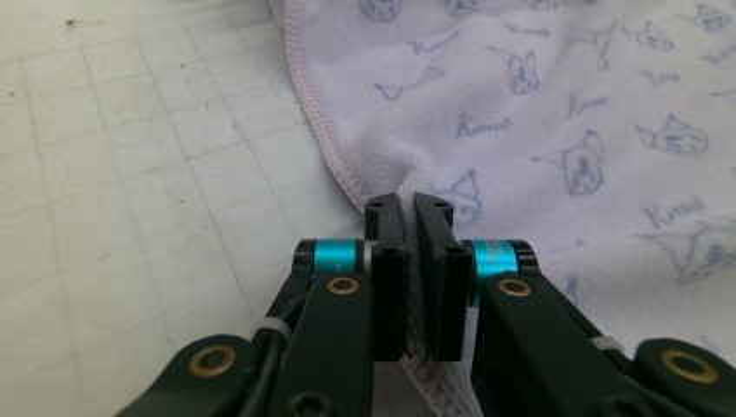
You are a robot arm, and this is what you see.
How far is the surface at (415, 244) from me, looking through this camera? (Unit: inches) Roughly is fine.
It's 4 inches away.
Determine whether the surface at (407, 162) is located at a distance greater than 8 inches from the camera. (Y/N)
N.
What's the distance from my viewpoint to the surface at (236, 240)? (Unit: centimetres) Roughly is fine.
Looks like 11 centimetres.
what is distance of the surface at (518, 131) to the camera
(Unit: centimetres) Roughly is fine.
That's 14 centimetres.
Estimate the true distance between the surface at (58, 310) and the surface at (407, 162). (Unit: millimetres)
The distance is about 99 millimetres.
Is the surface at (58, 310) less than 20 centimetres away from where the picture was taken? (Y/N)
Y.
